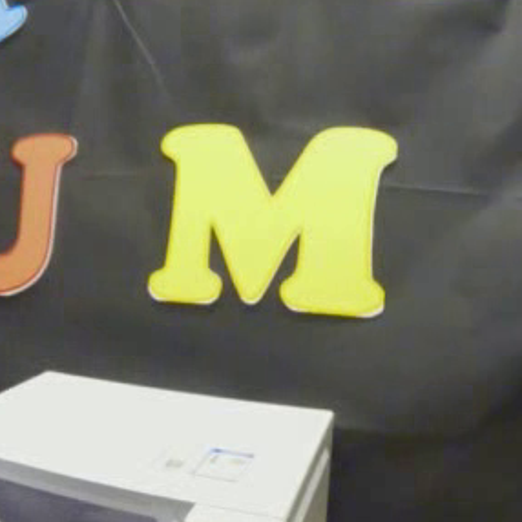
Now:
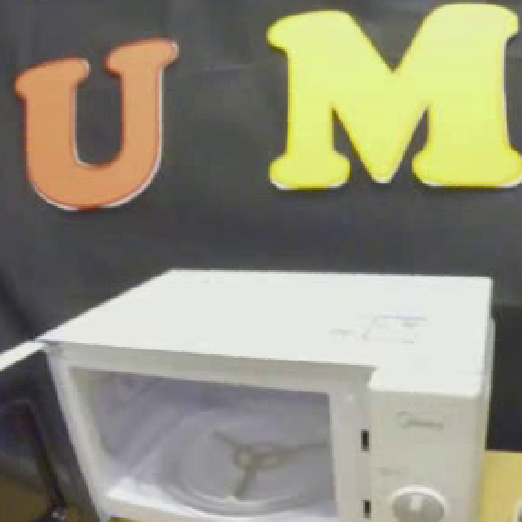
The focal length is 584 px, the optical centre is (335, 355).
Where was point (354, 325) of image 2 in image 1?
[188, 458]
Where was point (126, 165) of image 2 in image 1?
[20, 257]
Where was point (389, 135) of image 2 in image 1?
[261, 258]
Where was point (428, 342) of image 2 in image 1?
[248, 481]
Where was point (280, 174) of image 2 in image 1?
[157, 286]
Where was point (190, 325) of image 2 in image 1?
[46, 441]
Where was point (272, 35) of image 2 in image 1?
[165, 144]
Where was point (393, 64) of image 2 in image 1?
[273, 187]
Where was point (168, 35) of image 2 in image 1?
[71, 131]
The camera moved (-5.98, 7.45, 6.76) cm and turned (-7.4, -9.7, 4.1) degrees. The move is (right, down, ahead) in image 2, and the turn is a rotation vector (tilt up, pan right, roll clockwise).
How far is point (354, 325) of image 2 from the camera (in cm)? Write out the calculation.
In image 1: (188, 458)
Lens distortion: too large to triangulate
Estimated depth ~ 53.3 cm
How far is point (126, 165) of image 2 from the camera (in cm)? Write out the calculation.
In image 1: (20, 257)
Lens distortion: too large to triangulate
Estimated depth ~ 84.3 cm
